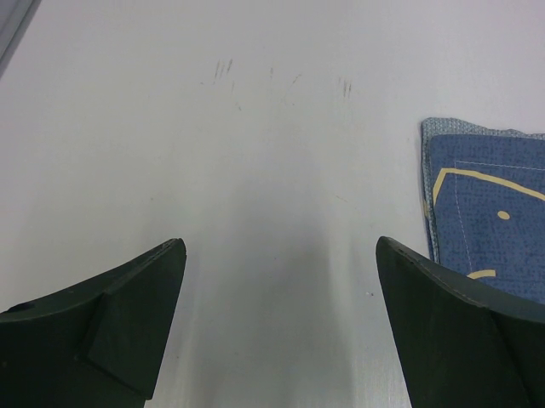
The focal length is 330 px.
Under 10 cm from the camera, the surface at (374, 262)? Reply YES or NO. NO
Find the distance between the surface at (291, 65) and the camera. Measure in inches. 9.8 in
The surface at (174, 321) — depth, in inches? 6.9 in
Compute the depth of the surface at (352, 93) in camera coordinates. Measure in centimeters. 24.0 cm
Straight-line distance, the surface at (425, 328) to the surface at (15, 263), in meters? 0.214 m
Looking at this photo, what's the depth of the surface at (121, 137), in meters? 0.224 m
